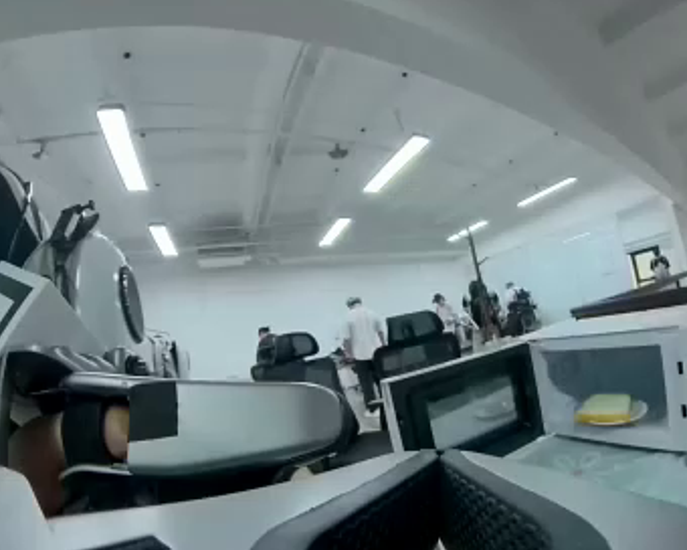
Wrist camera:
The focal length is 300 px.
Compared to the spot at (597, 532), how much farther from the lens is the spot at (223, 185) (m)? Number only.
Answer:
4.15
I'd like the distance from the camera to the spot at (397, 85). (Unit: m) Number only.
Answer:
2.81
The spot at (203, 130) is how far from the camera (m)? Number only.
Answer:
3.15
